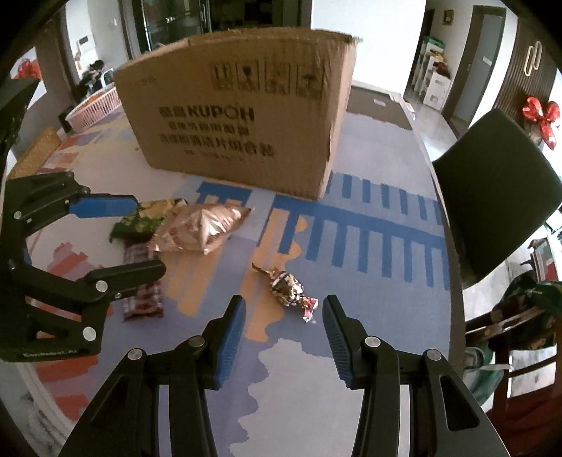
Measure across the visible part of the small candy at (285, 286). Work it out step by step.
True span ≈ 2.0 cm
Edges: (276, 297), (295, 277)
Span in pixels = √((295 − 276)² + (297 − 277)²) = 28 px
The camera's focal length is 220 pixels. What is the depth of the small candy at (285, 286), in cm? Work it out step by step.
Depth = focal length × true span ÷ span in pixels = 220 × 2.0 ÷ 28 = 15.7 cm
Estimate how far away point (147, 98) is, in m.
0.144
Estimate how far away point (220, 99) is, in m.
0.136
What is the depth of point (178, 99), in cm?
14.2
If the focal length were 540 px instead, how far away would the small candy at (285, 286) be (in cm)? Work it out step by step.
Depth = focal length × true span ÷ span in pixels = 540 × 2.0 ÷ 28 = 38.6 cm
